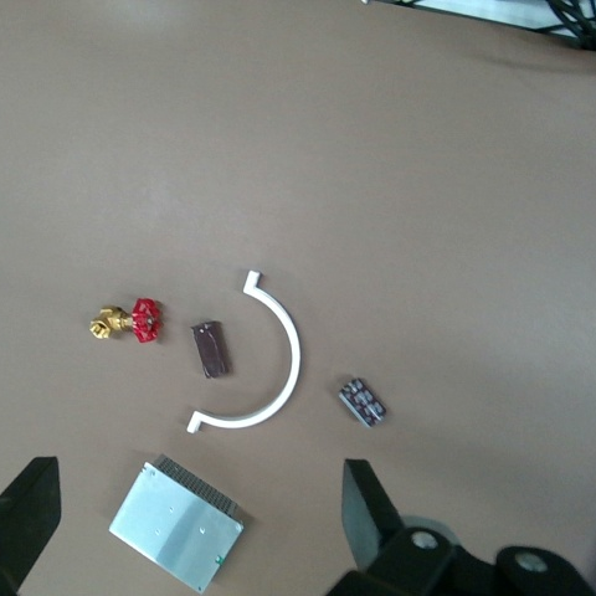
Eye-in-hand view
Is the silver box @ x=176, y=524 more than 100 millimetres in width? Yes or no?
yes
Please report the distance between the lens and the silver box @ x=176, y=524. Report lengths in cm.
54.4
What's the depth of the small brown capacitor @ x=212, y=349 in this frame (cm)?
54.3
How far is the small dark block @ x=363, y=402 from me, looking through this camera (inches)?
20.1
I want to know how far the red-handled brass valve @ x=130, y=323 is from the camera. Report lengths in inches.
21.9
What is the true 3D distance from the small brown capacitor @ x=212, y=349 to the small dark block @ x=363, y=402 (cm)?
17.3
